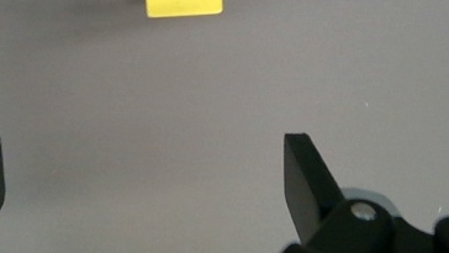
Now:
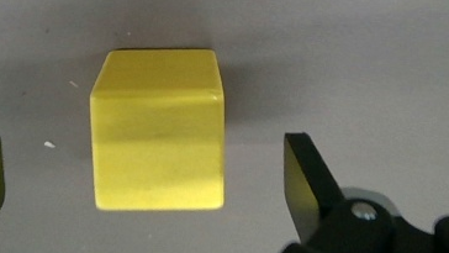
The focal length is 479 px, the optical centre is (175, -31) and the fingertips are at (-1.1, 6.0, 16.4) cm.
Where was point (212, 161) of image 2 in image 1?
out of view
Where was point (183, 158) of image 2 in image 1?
out of view
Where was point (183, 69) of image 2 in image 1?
out of view
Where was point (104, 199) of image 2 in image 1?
[153, 10]
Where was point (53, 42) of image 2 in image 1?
out of view
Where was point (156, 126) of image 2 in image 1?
out of view
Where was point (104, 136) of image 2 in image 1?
out of view
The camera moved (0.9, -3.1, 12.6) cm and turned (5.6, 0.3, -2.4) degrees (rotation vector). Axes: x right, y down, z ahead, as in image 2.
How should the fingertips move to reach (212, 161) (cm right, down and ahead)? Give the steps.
Same point in image 1: out of view, so can't triangulate
Depth by eye ≈ 17.9 cm
Right of the camera = (x − centre x) × depth ÷ focal length = (212 − 175) × 17.9 ÷ 479 = 1.4 cm
Down from the camera = (y − centre y) × depth ÷ focal length = (161 − (-31)) × 17.9 ÷ 479 = 7.2 cm
Offset = (right, down, depth) − fingertips = (1.4, 7.2, 17.9) − (-1.1, 6.0, 16.4) = (2.5, 1.2, 1.5) cm
Between the fingers? maybe
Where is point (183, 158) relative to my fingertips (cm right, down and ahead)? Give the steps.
Same point in image 1: out of view, so can't triangulate
Depth by eye ≈ 18.0 cm
Right of the camera = (x − centre x) × depth ÷ focal length = (183 − 175) × 18.0 ÷ 479 = 0.3 cm
Down from the camera = (y − centre y) × depth ÷ focal length = (158 − (-31)) × 18.0 ÷ 479 = 7.1 cm
Offset = (right, down, depth) − fingertips = (0.3, 7.1, 18.0) − (-1.1, 6.0, 16.4) = (1.4, 1.1, 1.6) cm
Between the fingers? maybe
